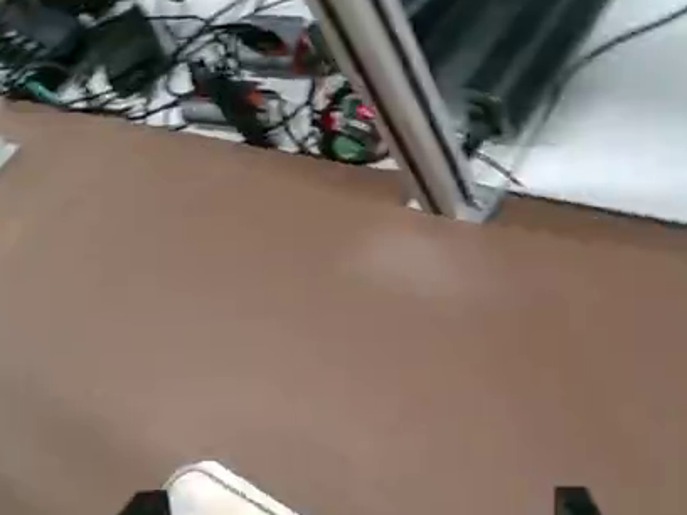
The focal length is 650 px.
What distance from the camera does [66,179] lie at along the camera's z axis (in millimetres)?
857

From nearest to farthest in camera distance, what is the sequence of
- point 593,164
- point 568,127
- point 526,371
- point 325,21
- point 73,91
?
1. point 325,21
2. point 526,371
3. point 593,164
4. point 568,127
5. point 73,91

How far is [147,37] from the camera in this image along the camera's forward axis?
94.1cm

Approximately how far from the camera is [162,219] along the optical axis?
72.0 cm

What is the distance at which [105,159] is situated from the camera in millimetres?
848

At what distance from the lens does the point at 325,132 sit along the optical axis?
68.4cm

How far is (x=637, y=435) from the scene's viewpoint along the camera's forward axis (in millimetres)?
384

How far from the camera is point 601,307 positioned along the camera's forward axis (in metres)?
0.442

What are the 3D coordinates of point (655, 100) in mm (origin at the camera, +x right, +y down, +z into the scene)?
(266, -134, 532)

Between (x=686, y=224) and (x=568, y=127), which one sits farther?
(x=568, y=127)

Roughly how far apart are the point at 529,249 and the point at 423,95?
5.71 inches

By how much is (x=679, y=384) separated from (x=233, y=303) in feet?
1.236

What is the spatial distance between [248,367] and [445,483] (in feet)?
0.664

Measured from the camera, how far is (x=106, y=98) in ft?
3.094

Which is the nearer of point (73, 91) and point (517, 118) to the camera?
point (517, 118)

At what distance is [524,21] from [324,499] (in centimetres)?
44.7

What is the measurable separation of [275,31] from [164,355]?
404 millimetres

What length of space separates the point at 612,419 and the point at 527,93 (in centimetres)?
30.2

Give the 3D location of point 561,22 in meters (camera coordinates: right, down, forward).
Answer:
(0.200, -0.215, 0.581)

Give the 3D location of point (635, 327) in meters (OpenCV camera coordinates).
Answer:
(0.198, 0.047, 0.423)

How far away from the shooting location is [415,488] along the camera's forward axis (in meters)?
0.428

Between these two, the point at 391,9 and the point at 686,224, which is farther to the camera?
the point at 686,224

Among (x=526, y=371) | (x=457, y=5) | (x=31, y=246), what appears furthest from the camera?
(x=31, y=246)
